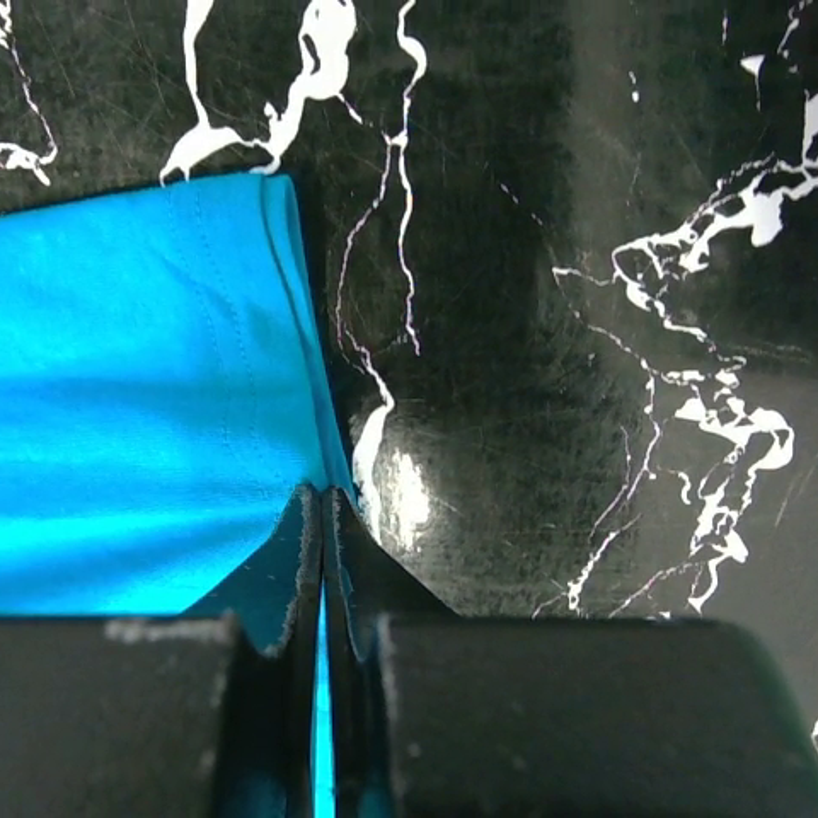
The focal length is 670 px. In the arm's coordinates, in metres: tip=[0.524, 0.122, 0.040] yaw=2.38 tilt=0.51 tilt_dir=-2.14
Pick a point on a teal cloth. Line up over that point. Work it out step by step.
Teal cloth: at (55, 409)
Where the gripper would land: (331, 461)
Gap right in the image ≈ -0.069 m
Gap up in the image ≈ 0.013 m
Image right, in the arm's axes = (cos(yaw), sin(yaw)) = (cos(2.38), sin(2.38)) = (-0.724, 0.690)
Image up, in the arm's axes = (-sin(yaw), cos(yaw)) = (-0.690, -0.724)
Move = gap right * image right + gap up * image up = -0.069 * (-0.724, 0.690) + 0.013 * (-0.690, -0.724) = (0.041, -0.057) m
Target = tip + move = (0.524, 0.122) + (0.041, -0.057) = (0.565, 0.065) m
Distance to move = sqrt(0.041^2 + (-0.057)^2) = 0.070 m
Lined up to begin with (within 0.02 m)? 0.070 >= 0.02, so no
